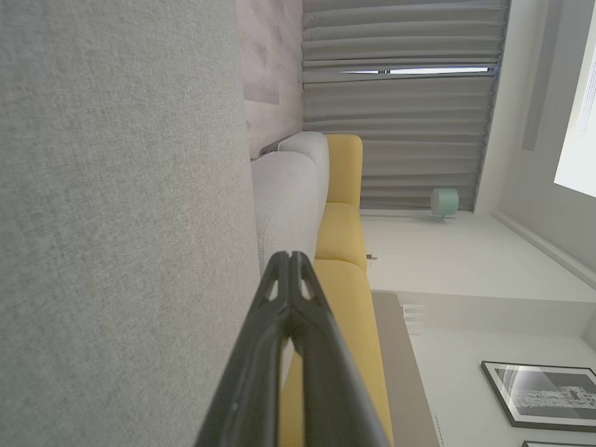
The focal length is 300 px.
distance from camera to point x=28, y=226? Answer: about 12.8 centimetres
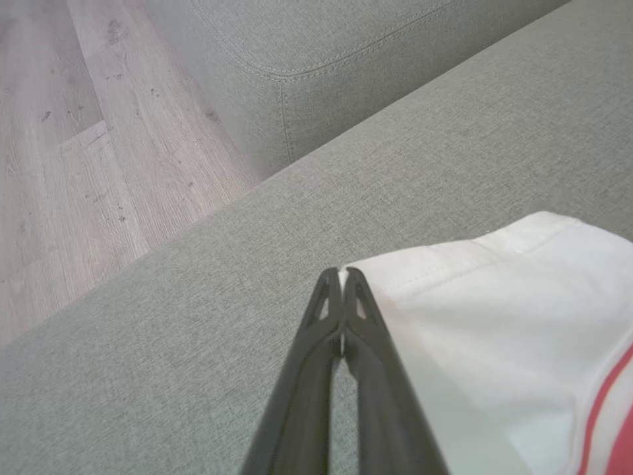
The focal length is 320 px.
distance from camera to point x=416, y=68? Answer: about 34.6 centimetres
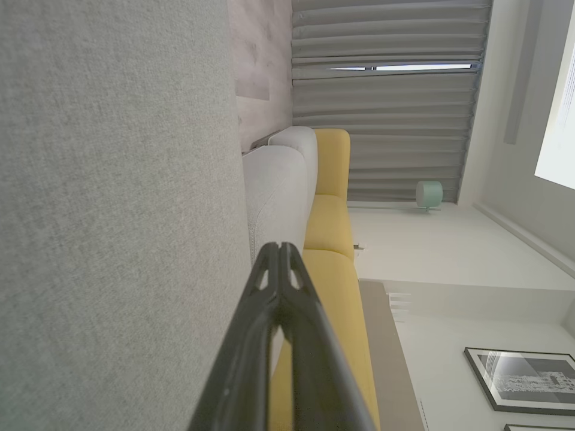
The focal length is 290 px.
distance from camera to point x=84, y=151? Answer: about 15.4 centimetres
